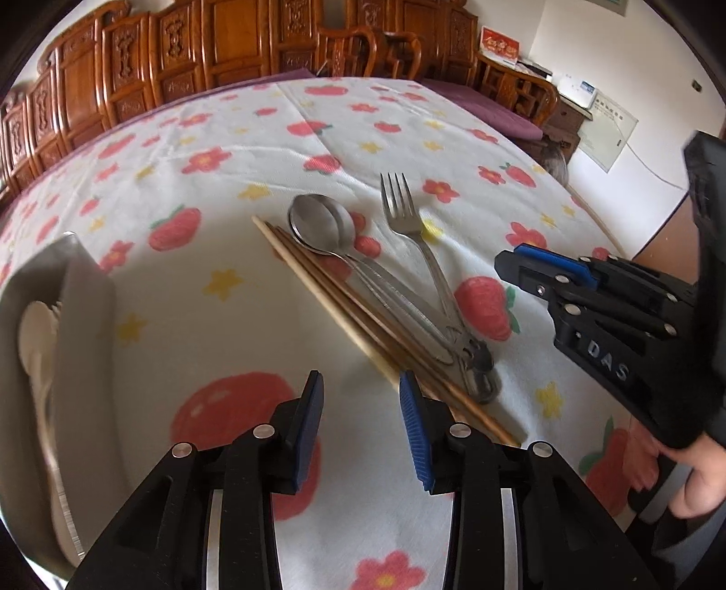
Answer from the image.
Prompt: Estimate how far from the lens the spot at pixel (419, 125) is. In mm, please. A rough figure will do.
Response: 319 millimetres

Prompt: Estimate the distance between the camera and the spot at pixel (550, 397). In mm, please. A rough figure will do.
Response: 144 millimetres

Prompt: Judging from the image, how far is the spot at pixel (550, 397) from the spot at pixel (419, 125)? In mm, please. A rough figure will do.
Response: 357 millimetres

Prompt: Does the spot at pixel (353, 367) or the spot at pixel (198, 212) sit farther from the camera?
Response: The spot at pixel (198, 212)

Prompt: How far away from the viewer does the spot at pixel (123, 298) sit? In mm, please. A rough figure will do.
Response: 143 millimetres

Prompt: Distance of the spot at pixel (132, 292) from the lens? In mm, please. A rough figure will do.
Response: 146 millimetres

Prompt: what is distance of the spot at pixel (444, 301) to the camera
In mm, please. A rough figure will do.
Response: 169 millimetres

